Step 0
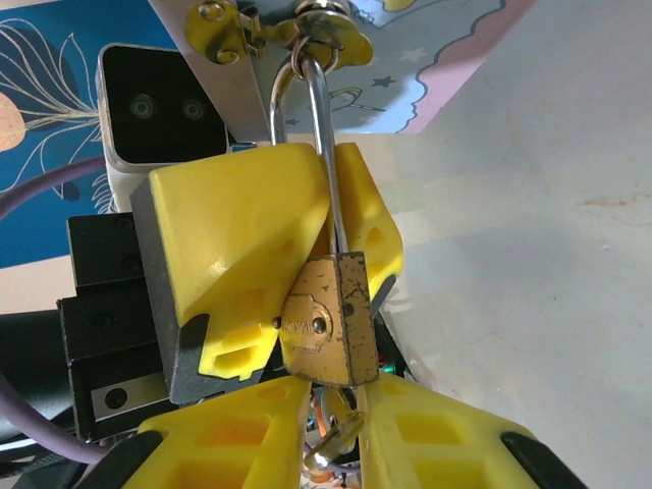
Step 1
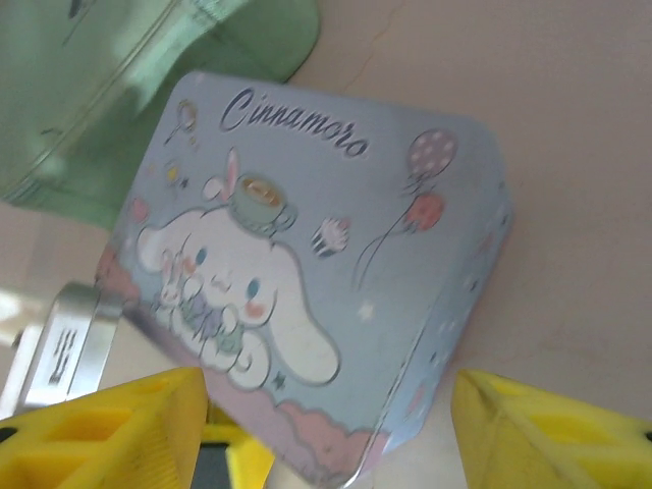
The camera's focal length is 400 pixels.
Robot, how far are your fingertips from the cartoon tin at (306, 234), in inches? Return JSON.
{"estimate_in": 2.6}
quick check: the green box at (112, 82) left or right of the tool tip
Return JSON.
{"estimate": "left"}
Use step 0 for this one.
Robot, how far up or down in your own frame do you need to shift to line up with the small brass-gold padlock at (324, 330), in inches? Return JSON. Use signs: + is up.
{"up_in": 0.9}
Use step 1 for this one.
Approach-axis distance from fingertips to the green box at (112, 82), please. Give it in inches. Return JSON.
{"estimate_in": 7.1}
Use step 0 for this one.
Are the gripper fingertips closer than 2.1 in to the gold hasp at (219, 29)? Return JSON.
{"estimate": false}
